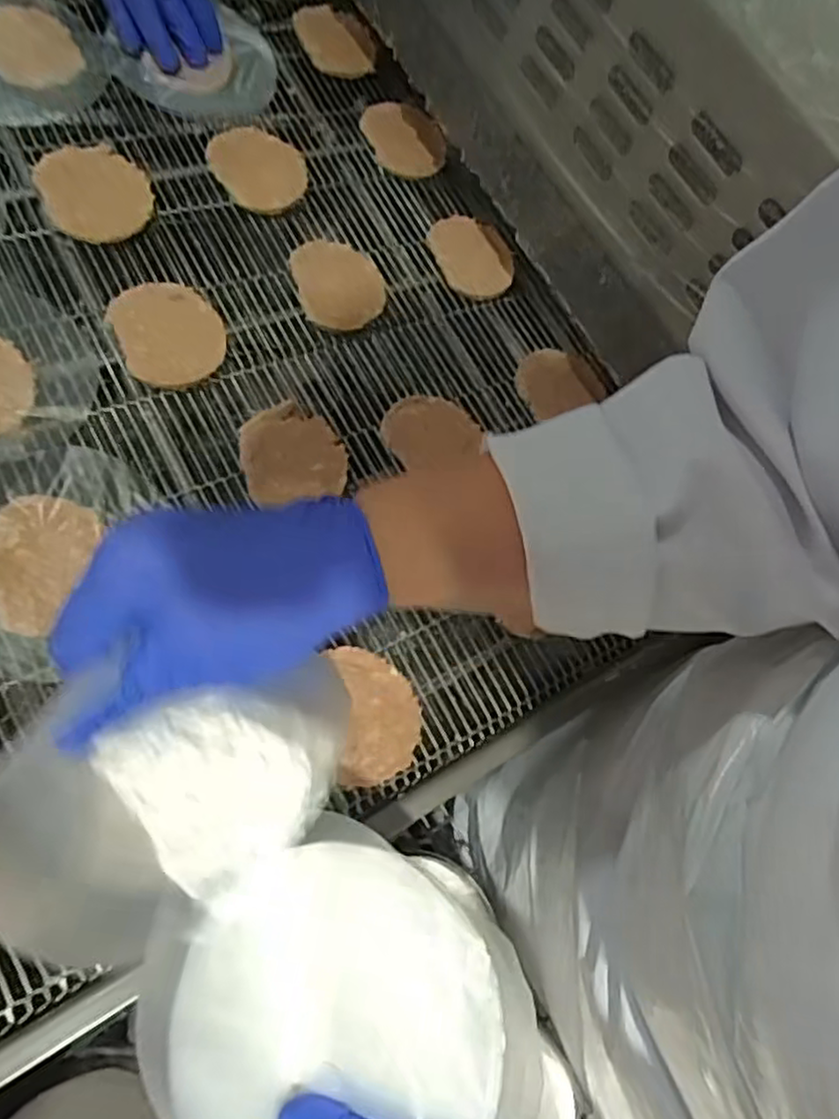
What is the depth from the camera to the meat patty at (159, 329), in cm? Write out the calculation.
Opposite edges: (112, 335), (226, 335)
Actual span parallel to the image plane ≈ 6.9 cm
Span in pixels = 226 - 112 = 114 px
Focal length ≈ 700 px
Depth = focal length × actual span / span in pixels = 700 × 6.9 / 114 = 42.4 cm
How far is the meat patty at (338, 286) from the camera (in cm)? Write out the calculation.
Opposite edges: (296, 287), (386, 287)
Actual span parallel to the image plane ≈ 6.1 cm
Span in pixels = 386 - 296 = 90 px
Depth = focal length × actual span / span in pixels = 700 × 6.1 / 90 = 47.4 cm
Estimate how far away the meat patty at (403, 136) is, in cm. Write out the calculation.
Opposite edges: (365, 138), (445, 139)
Actual span parallel to the image plane ≈ 6.2 cm
Span in pixels = √((445 - 365)² + (139 - 138)²) = 80 px
Depth = focal length × actual span / span in pixels = 700 × 6.2 / 80 = 54.2 cm
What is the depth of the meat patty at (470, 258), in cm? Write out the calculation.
Opposite edges: (433, 255), (513, 256)
Actual span parallel to the image plane ≈ 5.9 cm
Span in pixels = √((513 - 433)² + (256 - 255)²) = 80 px
Depth = focal length × actual span / span in pixels = 700 × 5.9 / 80 = 51.6 cm
